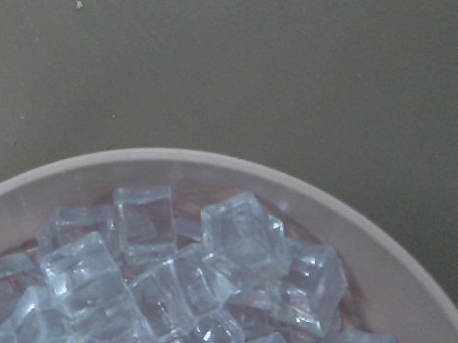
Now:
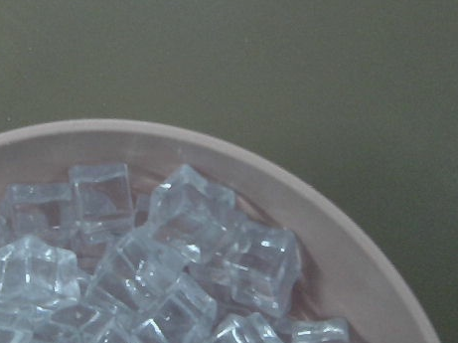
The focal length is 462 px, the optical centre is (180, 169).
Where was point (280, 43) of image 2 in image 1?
[389, 83]
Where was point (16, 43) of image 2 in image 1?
[130, 43]
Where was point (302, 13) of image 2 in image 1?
[415, 57]
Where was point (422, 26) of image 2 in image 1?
out of view
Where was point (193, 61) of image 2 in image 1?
[300, 87]
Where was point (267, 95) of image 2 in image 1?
[369, 133]
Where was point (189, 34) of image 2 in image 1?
[300, 60]
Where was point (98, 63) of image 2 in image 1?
[207, 75]
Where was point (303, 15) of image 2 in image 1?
[416, 59]
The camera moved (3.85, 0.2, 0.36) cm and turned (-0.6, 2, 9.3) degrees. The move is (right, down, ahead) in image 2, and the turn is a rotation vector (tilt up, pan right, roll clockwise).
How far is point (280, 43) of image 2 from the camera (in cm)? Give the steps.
Same point in image 1: (389, 83)
Lens distortion: small
With the camera's turn undone = (389, 83) rotated by (0.6, -2, -9.3) degrees = (354, 48)
Shift in x = 354 - 280 = 74 px
Pixels from centre = 354 - 180 = 174 px
Depth = (focal length · move right - pixels from centre · move ahead) / shift = (462 · 3.85 - 174 · 0.36) / 74 = (1778.7 - 62.64) / 74 = 1716.06 / 74 = 23.2 cm
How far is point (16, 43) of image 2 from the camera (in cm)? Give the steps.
Same point in image 1: (130, 43)
Lens distortion: small
With the camera's turn undone = (130, 43) rotated by (0.6, -2, -9.3) degrees = (93, 48)
Shift in x = 93 - 16 = 77 px
Pixels from centre = 93 - 180 = -87 px
Depth = (focal length · move right - pixels from centre · move ahead) / shift = (462 · 3.85 - (-87) · 0.36) / 77 = (1778.7 - (-31.32)) / 77 = 1810.02 / 77 = 23.5 cm
